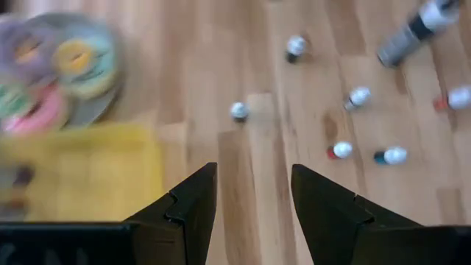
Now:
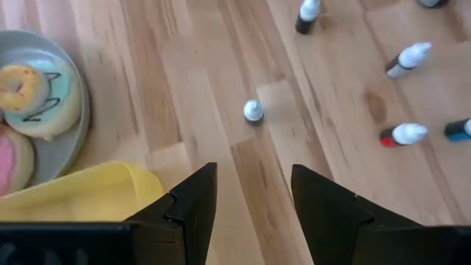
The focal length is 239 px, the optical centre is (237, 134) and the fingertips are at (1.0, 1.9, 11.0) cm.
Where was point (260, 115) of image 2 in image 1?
[244, 115]
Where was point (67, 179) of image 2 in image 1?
[91, 134]
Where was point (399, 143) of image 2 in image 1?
[336, 156]
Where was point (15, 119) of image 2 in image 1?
[66, 79]
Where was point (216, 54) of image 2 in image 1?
[223, 63]
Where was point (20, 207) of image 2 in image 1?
[52, 148]
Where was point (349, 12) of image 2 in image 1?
[328, 54]
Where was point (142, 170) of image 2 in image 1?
[149, 139]
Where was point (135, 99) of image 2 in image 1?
[156, 84]
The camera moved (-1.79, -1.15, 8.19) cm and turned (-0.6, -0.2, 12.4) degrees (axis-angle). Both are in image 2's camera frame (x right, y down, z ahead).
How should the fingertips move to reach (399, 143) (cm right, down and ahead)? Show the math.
Match in image 1: (336, 156)
Lens distortion: small
With the camera's turn undone = (336, 156) rotated by (0.6, 0.2, -12.4) degrees = (339, 132)
Disparity in x = 339 - 399 = -60 px
Pixels from centre = 339 - 237 = 102 px
Depth = (focal length * move right - pixels from centre * move ahead) / disparity = (239 * (-1.79) - 102 * 8.19) / (-60) = (-427.81 - 835.38) / (-60) = -1263.19 / (-60) = 21.1 cm
Right of the camera ~ 14.5 cm
Down from the camera ~ 0.8 cm
Offset = (right, down, depth) - fingertips = (14.5, 0.8, 21.1) - (1.0, 1.9, 11.0) = (13.5, -1.1, 10.1) cm
Between the fingers? no
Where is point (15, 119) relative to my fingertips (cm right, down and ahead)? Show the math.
Match in image 1: (66, 79)
Lens distortion: small
With the camera's turn undone = (66, 79) rotated by (0.6, 0.2, -12.4) degrees = (59, 114)
Disparity in x = 59 - 15 = 44 px
Pixels from centre = 59 - 237 = -178 px
Depth = (focal length * move right - pixels from centre * move ahead) / disparity = (239 * (-1.79) - (-178) * 8.19) / 44 = (-427.81 - (-1457.82)) / 44 = 1030.01 / 44 = 23.4 cm
Right of the camera ~ -22.1 cm
Down from the camera ~ -1.5 cm
Offset = (right, down, depth) - fingertips = (-22.1, -1.5, 23.4) - (1.0, 1.9, 11.0) = (-23.1, -3.4, 12.4) cm
Between the fingers? no
